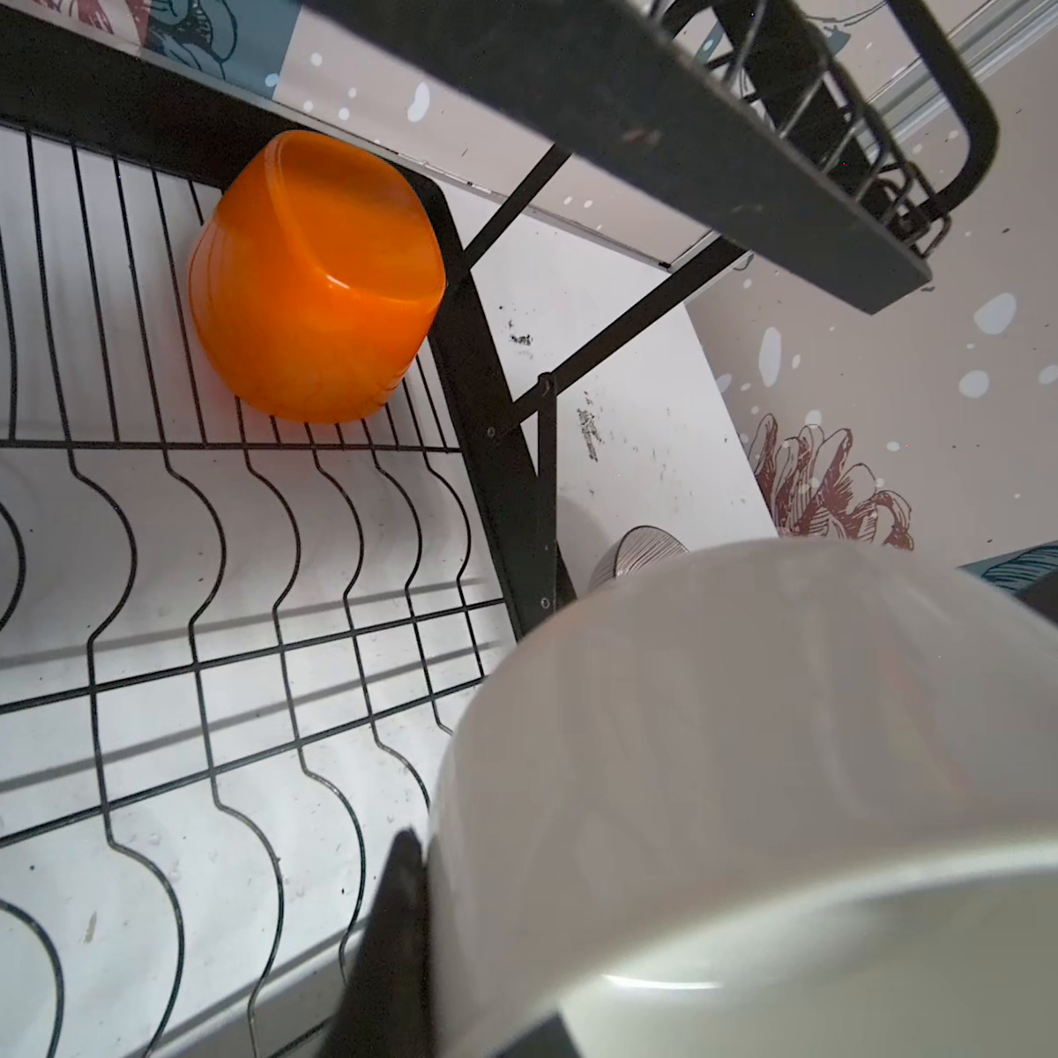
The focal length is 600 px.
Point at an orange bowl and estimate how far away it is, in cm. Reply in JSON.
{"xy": [321, 285], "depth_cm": 24.1}
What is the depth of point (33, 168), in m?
0.273
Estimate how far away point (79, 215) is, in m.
0.282
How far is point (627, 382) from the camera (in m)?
0.576
